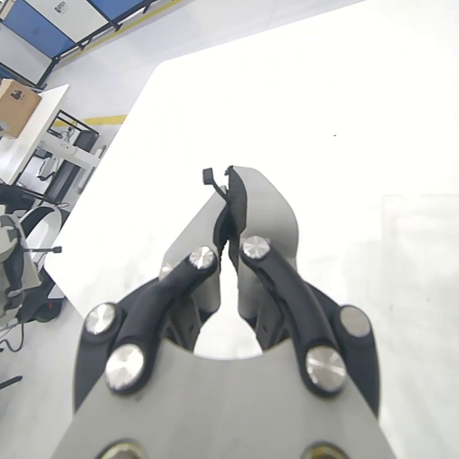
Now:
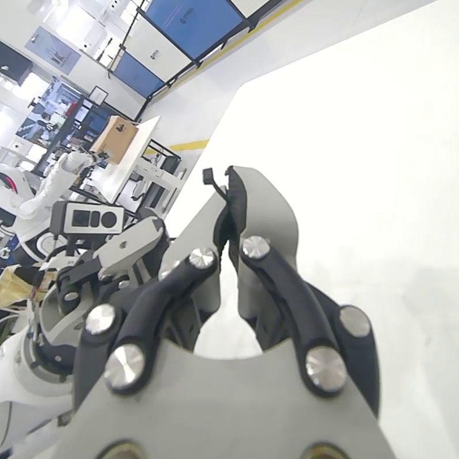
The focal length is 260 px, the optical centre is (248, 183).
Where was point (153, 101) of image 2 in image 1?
[61, 64]
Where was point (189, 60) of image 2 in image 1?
[105, 20]
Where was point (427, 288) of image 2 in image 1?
hidden
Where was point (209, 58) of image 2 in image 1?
[129, 21]
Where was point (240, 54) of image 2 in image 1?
[165, 23]
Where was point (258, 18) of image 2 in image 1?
out of view
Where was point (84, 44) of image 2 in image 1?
out of view
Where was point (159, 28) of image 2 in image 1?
out of view
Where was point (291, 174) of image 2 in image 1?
[200, 156]
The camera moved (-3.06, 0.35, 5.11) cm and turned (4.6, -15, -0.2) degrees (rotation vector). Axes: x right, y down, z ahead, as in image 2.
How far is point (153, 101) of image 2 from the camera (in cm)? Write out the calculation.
In image 1: (61, 64)
Lens distortion: small
Without the rotation = (61, 64) rotated by (-4.6, 15, 0.2) degrees = (154, 101)
Shift in x = 154 - 153 = 1 px, too small to triangulate
Depth: about 516.7 cm
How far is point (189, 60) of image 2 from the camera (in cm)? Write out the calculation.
In image 1: (105, 20)
Lens distortion: small
Without the rotation = (105, 20) rotated by (-4.6, 15, 0.2) degrees = (189, 61)
Shift in y = 61 - 60 = 1 px, too small to triangulate
Depth: about 404.4 cm
